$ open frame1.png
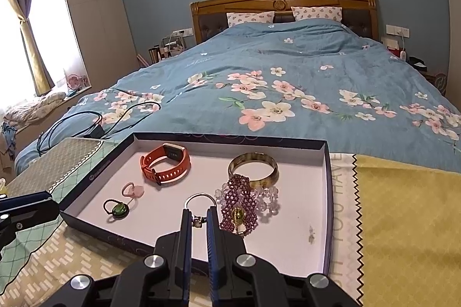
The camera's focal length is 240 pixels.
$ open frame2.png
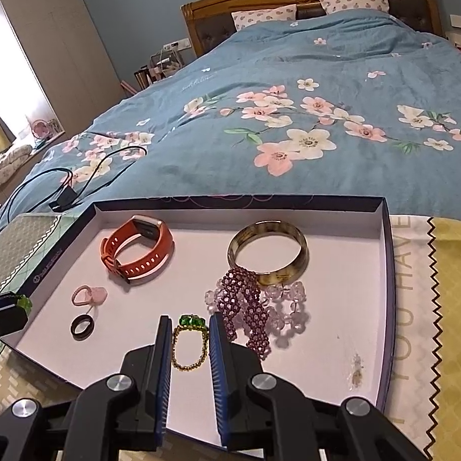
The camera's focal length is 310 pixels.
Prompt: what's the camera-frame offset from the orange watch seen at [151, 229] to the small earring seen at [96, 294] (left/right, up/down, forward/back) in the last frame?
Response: Left: 47 millimeters, then down: 57 millimeters, then back: 20 millimeters.

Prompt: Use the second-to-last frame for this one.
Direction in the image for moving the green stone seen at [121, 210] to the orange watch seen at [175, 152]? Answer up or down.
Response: Up.

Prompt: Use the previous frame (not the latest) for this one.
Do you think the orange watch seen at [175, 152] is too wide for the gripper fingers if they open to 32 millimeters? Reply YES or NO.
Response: YES.

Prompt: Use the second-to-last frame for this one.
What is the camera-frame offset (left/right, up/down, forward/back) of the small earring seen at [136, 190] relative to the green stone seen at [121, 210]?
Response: Right: 13 millimeters, then up: 20 millimeters, then forward: 25 millimeters.

